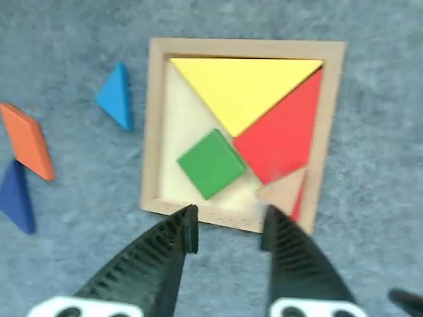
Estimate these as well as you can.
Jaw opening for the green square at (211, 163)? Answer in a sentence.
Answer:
To fit around the green square at (211, 163), the fingers should spread 0.04 m.
